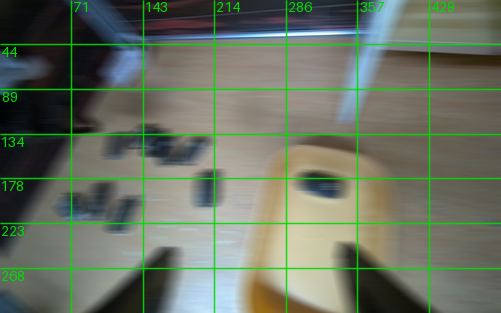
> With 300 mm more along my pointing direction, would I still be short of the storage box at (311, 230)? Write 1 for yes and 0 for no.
0
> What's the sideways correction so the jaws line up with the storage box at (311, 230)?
95 mm right, more or less.
